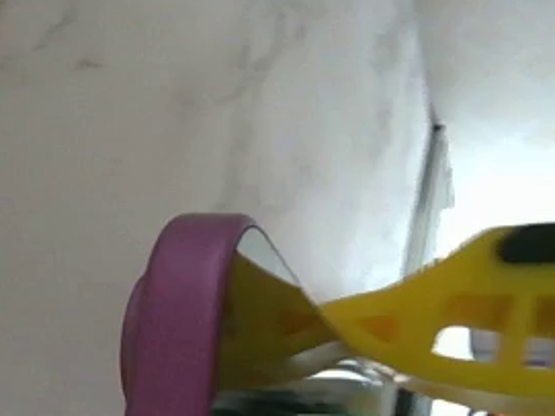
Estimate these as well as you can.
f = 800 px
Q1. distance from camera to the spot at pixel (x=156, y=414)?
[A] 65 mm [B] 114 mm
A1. A

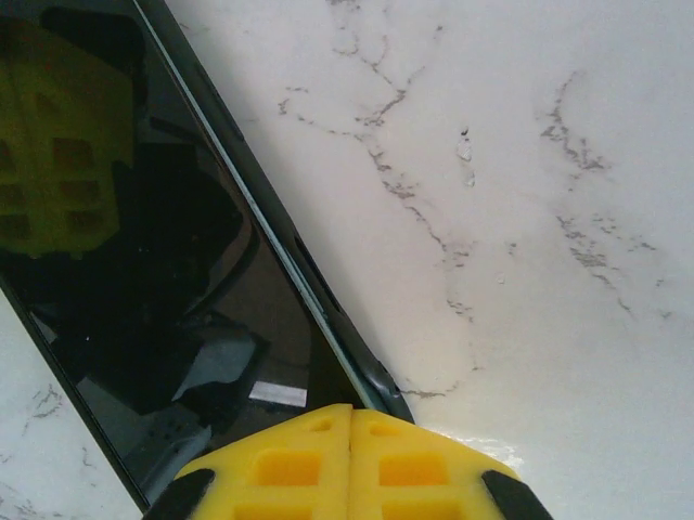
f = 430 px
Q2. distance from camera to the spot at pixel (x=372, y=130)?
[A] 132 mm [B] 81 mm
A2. B

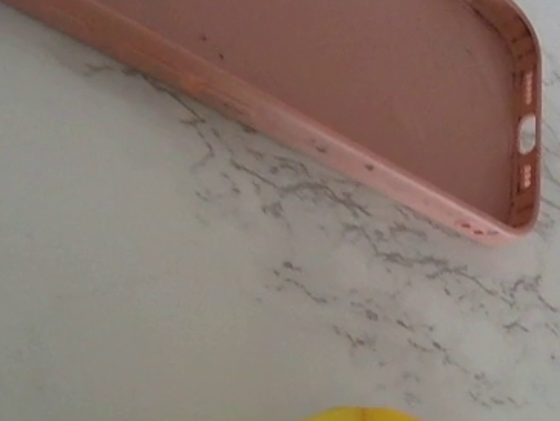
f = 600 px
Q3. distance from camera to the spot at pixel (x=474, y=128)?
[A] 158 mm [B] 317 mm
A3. A

